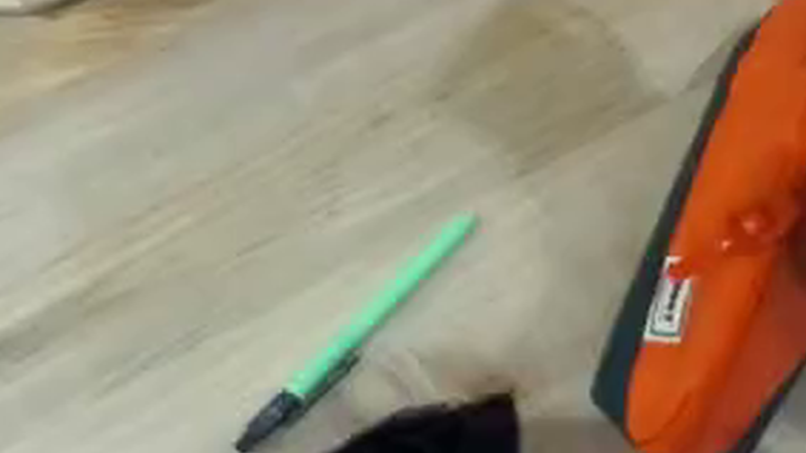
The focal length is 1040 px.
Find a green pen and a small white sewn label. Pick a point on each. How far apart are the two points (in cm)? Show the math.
Green pen: at (334, 363), depth: about 45.6 cm
Small white sewn label: at (667, 311), depth: about 42.2 cm
Offset across the image: about 14.3 cm
Depth offset = 45.6 - 42.2 = 3.4 cm
Distance = sqrt(offset across the image^2 + depth offset^2) = sqrt(14.3^2 + 3.4^2) = 14.7 cm
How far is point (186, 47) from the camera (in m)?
0.481
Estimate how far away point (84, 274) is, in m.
0.460
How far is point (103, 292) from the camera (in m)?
0.459
